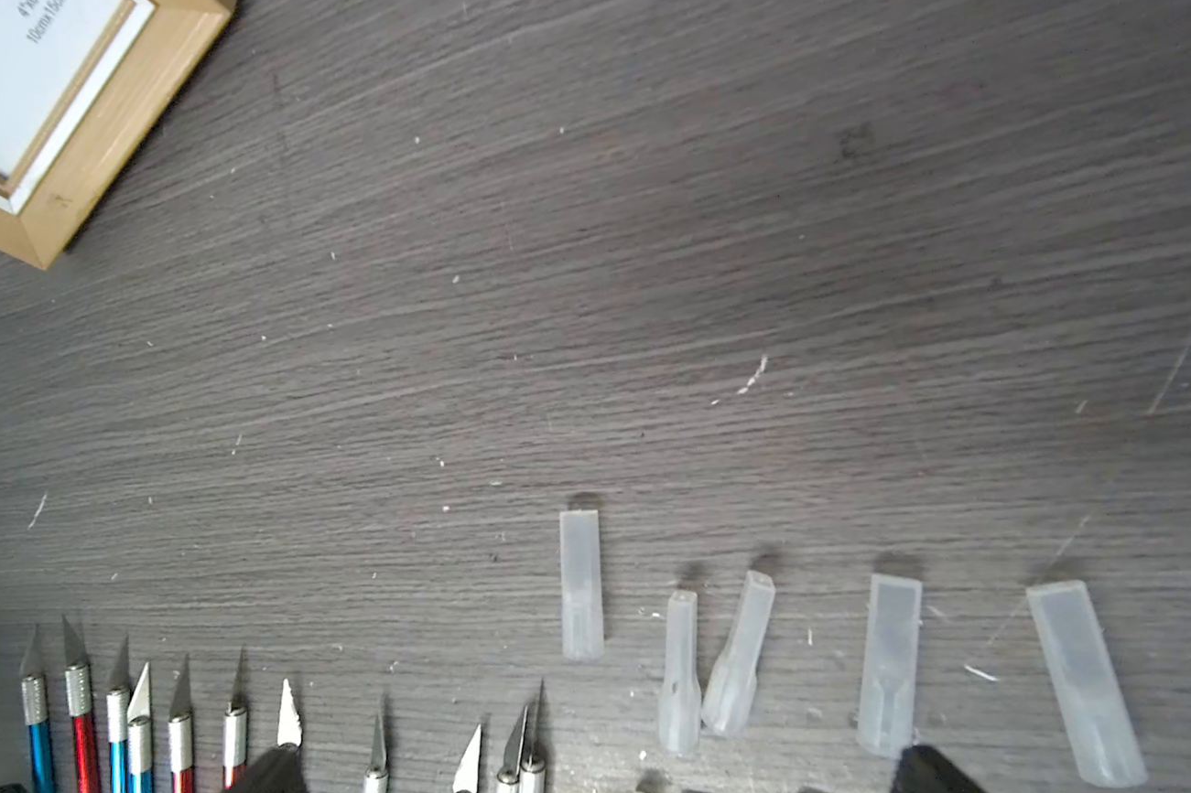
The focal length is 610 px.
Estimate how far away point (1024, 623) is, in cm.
15.1
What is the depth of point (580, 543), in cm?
18.9
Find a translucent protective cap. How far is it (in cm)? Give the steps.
Position in the image: (1084, 679)
Edge pixels: (1056, 582), (1117, 786)
Size in the image = sqrt((1117 - 1056)^2 + (786 - 582)^2) = 213 px
Real size ≈ 4.7 cm
Distance = focal length * real size / size in the image = 610 * 4.7 / 213 = 13.5 cm
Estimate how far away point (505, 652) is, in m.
0.209
